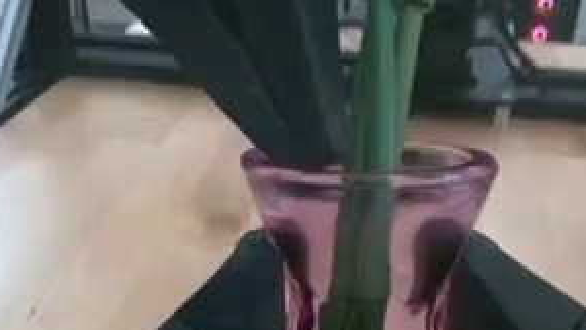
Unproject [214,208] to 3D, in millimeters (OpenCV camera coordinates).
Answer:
(-53, 29, 451)

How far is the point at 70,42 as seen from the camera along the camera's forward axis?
0.633 metres

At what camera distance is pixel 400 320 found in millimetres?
91

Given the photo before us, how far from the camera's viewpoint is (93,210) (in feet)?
1.474

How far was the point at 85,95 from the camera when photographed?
0.607m

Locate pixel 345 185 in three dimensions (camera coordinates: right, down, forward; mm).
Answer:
(7, 3, 89)

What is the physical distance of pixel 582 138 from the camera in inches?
20.98

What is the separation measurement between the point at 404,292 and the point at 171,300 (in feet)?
0.984

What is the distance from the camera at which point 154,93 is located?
2.001 ft

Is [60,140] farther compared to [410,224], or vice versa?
[60,140]

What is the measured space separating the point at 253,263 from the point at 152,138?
0.460 m

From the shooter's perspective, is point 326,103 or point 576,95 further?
point 576,95

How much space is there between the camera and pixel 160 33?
4.15 inches

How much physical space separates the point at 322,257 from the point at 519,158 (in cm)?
44.7

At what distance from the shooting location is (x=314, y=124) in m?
0.103

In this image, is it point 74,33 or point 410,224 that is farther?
point 74,33

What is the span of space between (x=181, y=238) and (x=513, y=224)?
0.214 meters

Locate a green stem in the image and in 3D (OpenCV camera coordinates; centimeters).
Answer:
(384, 13), at (1.3, -2.2, 9.8)
